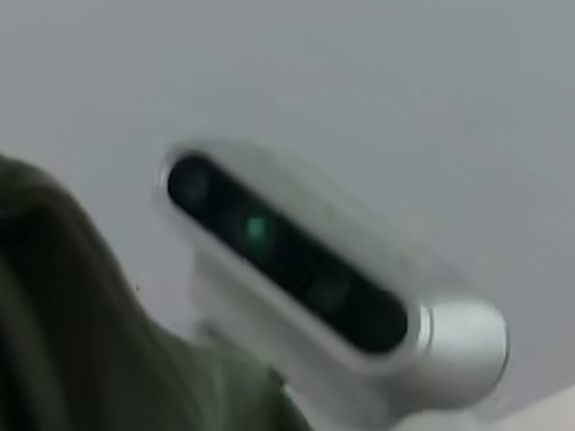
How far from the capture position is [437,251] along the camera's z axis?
0.701 m

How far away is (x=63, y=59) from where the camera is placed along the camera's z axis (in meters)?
0.681

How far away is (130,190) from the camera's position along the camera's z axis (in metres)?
0.695

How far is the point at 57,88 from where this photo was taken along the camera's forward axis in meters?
0.684

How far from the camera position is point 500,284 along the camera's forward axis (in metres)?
0.704

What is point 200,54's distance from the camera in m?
0.680

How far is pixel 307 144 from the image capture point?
69.0 centimetres

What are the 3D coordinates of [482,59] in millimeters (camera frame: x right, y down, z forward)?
(94, -77, 680)

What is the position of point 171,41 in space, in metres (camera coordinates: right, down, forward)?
(-0.058, -0.088, 0.679)

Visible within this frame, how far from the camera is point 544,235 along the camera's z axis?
700 millimetres

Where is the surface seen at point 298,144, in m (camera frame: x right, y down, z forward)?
(0.006, -0.036, 0.689)

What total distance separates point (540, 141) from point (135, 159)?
20.0 centimetres

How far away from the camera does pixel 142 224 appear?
0.700m
